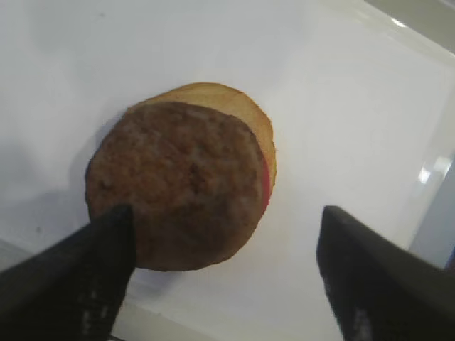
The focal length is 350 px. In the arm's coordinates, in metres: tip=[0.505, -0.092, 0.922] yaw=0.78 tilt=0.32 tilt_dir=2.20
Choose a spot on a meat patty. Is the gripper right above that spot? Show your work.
Meat patty: pixel (178, 185)
Where the gripper would land: (222, 203)
Offset right in the image ≈ -0.022 m
Offset up in the image ≈ 0.009 m
Image right, in the arm's axes = (cos(yaw), sin(yaw)) = (cos(0.78), sin(0.78)) = (0.711, 0.703)
Image up, in the arm's axes = (-sin(yaw), cos(yaw)) = (-0.703, 0.711)
Move = offset right * image right + offset up * image up = -0.022 * (0.711, 0.703) + 0.009 * (-0.703, 0.711) = (-0.022, -0.009) m
New position = tip + move = (0.505, -0.092) + (-0.022, -0.009) = (0.483, -0.101) m
Length of the move = sqrt((-0.022)^2 + (-0.009)^2) = 0.024 m
Lined up (within 0.02 m)? 0.024 >= 0.02, so no
